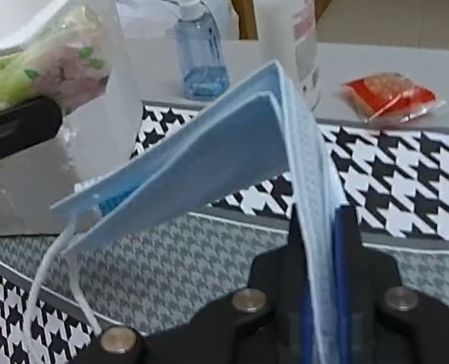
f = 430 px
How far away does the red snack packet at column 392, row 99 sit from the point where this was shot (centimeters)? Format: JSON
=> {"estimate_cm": 34.3}
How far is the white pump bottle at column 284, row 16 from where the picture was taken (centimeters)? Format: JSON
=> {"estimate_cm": 31.6}
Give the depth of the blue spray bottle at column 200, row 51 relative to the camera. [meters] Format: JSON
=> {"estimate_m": 0.414}
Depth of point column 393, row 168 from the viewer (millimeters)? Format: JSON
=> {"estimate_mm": 319}
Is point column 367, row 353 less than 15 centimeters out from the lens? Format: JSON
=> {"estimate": true}
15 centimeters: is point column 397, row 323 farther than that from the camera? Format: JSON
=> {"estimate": false}
